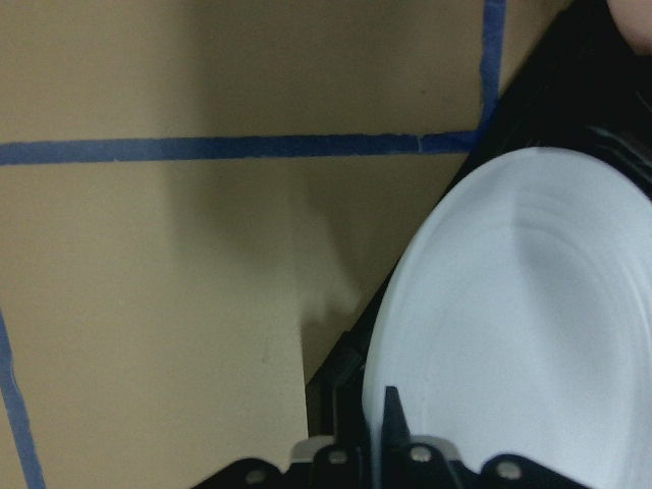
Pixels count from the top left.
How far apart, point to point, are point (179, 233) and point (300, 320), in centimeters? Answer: 7.2 centimeters
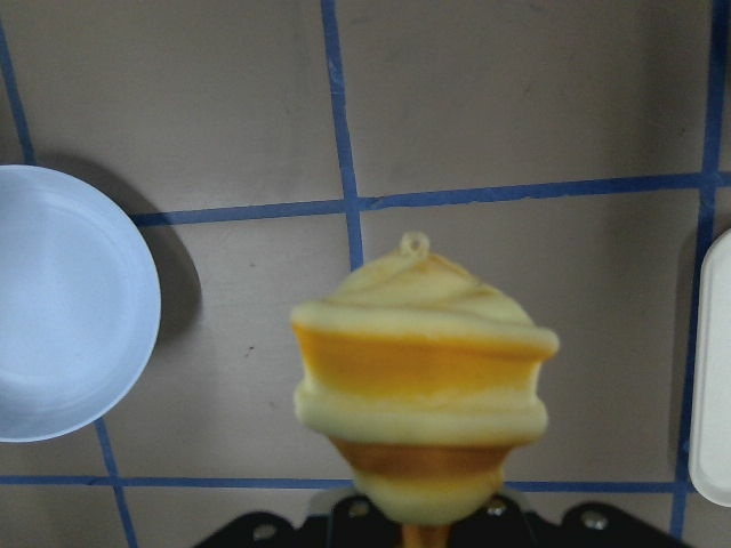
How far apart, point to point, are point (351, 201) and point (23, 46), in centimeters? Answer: 26.2 centimeters
